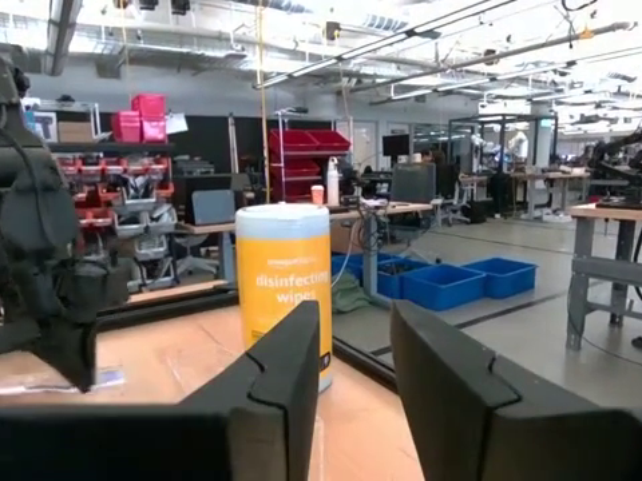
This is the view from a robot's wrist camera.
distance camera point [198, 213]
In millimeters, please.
It's roughly 2293 mm from the lens.

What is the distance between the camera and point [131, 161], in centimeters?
Its depth is about 214.8 cm.

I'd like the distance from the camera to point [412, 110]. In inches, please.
Approximately 230.6 in.

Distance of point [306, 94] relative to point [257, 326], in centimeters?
I'd say 541.6 cm.

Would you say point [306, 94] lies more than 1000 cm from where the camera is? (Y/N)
N.

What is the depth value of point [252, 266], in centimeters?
The camera is 46.2 cm from point [252, 266].

